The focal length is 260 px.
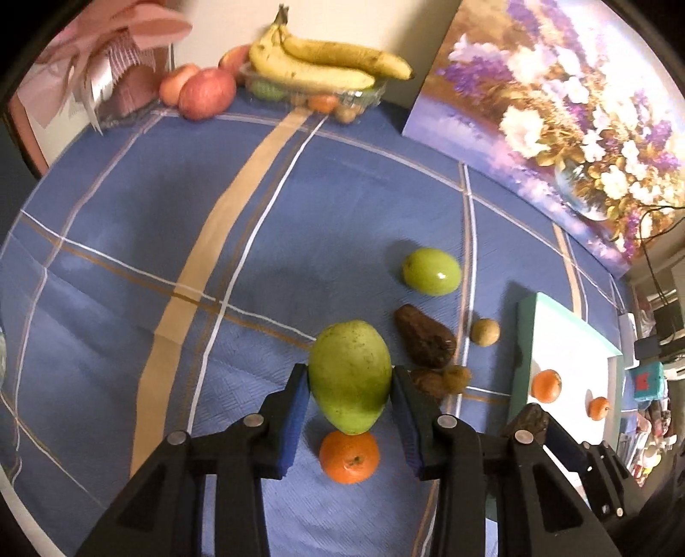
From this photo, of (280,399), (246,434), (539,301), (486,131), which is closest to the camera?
(246,434)

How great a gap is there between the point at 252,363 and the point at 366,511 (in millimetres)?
137

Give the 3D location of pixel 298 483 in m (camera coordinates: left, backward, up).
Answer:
(0.033, -0.147, -0.125)

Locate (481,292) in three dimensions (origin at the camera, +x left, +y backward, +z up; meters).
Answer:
(-0.132, -0.232, 0.008)

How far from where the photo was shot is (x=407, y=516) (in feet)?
0.49

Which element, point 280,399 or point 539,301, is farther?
point 539,301

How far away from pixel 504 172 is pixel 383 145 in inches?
7.23

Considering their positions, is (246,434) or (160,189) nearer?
(246,434)

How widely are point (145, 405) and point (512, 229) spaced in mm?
417

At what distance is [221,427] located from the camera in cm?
14.8

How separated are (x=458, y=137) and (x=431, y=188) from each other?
108mm

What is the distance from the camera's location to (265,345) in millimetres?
174

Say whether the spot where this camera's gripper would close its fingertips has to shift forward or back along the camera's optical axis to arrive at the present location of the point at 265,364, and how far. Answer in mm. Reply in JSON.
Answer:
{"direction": "forward", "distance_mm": 39}

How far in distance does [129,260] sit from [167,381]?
0.11 metres

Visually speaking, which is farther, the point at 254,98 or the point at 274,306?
the point at 254,98

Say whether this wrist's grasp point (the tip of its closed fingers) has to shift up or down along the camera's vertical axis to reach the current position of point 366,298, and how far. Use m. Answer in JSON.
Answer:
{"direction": "up", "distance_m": 0.036}

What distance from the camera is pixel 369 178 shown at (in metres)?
0.25

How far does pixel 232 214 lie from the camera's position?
0.20 metres

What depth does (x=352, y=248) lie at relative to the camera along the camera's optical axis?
0.21m

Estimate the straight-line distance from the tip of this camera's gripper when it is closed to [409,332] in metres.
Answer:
0.07

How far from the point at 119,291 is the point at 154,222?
0.07 meters

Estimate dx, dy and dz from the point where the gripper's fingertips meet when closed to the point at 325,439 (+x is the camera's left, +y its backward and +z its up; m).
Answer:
(0.013, -0.018, -0.052)

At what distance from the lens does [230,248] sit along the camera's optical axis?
0.19 meters

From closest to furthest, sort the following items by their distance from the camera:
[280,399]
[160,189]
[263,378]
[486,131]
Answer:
[280,399]
[263,378]
[160,189]
[486,131]

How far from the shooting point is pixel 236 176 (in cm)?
21.3

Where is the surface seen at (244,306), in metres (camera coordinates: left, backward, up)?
(0.073, -0.179, -0.004)

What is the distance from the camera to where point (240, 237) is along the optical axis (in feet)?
0.64
